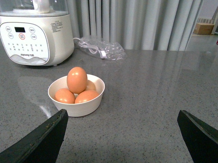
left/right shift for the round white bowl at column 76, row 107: left by 6.8 cm
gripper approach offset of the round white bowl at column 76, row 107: 11.7 cm
